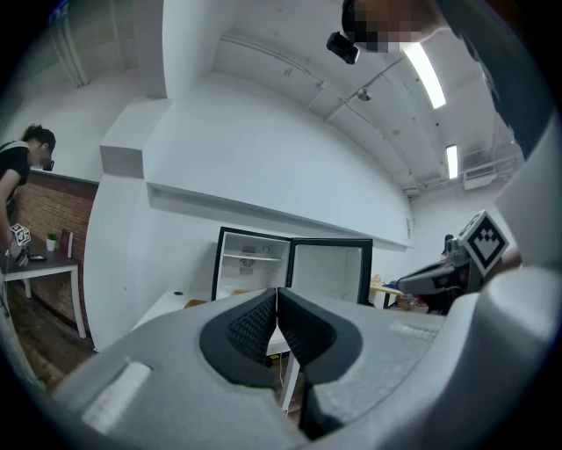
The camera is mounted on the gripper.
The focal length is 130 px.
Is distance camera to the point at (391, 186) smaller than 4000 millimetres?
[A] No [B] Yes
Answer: B
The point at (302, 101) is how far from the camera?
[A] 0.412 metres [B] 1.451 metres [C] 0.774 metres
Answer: B
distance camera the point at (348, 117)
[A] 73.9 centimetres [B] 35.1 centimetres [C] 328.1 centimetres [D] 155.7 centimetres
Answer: D
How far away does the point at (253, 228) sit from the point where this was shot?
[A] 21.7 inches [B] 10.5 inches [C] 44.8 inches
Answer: C
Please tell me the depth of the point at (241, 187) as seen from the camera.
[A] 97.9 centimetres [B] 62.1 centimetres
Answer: A
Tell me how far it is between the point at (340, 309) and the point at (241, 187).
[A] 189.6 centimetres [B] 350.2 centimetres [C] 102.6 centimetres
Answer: C
